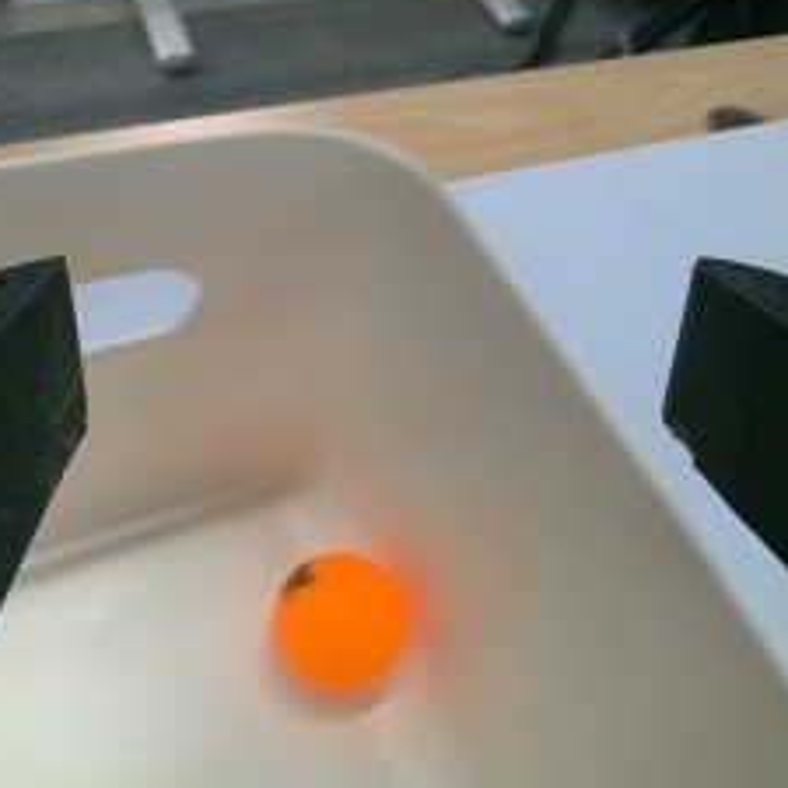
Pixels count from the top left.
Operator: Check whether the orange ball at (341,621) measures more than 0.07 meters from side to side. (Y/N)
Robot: N.
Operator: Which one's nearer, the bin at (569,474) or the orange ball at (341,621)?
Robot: The bin.
